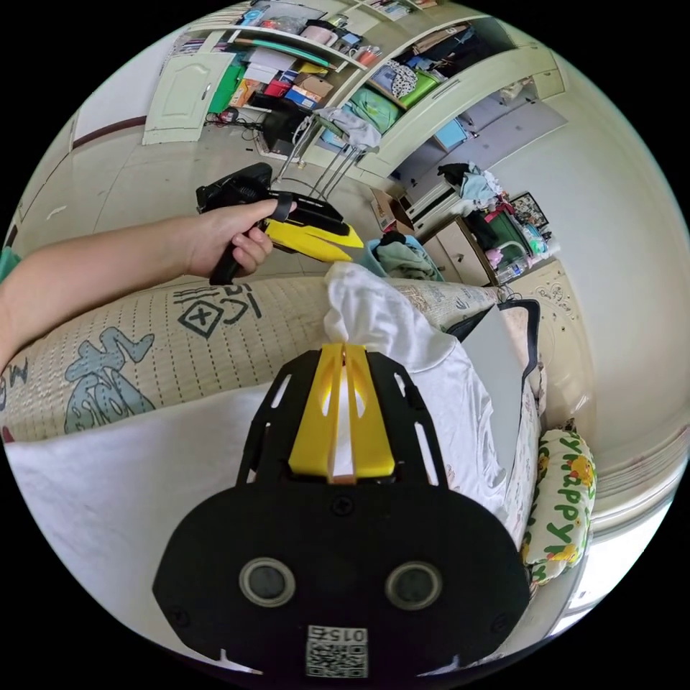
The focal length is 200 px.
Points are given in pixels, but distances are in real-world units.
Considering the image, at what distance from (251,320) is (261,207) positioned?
12.6 cm

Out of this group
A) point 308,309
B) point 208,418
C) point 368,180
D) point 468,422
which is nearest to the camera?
point 208,418

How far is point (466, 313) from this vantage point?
61.6cm

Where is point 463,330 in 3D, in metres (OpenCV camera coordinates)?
(0.334, -0.052, 0.513)

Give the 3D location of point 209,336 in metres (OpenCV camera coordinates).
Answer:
(-0.128, -0.012, 0.166)

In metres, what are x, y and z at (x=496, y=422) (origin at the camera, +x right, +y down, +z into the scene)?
(0.456, 0.221, 0.484)

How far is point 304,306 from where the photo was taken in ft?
0.807

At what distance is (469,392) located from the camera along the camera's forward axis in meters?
0.391

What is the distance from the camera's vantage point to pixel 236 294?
20.6 centimetres

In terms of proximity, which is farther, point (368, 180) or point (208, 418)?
point (368, 180)

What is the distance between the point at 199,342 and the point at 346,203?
202.6cm

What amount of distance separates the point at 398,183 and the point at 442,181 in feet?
3.232

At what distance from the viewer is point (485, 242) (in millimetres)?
1457

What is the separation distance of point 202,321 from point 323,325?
0.442 feet

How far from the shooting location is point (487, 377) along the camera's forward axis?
0.528m

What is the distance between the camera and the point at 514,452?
57.9cm

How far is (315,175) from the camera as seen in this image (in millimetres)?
1524

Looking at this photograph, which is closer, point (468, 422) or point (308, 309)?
point (308, 309)

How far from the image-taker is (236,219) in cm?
16.7

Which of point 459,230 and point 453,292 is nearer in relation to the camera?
point 453,292

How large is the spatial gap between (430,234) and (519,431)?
6.133 feet

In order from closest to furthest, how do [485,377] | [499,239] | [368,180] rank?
[485,377] → [499,239] → [368,180]

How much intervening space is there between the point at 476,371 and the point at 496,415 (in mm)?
189
